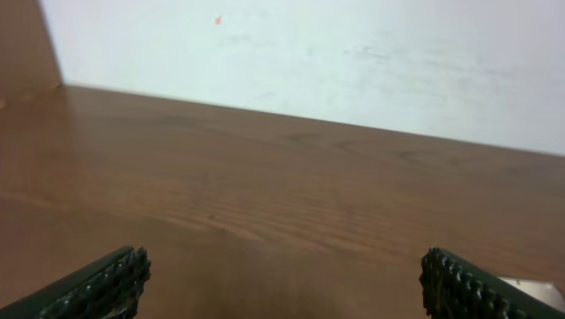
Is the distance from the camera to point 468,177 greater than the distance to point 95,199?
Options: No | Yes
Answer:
Yes
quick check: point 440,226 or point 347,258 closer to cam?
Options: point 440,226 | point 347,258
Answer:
point 347,258
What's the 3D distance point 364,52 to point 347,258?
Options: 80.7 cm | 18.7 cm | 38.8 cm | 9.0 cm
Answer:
38.8 cm
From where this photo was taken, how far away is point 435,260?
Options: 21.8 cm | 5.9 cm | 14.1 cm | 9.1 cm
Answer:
9.1 cm
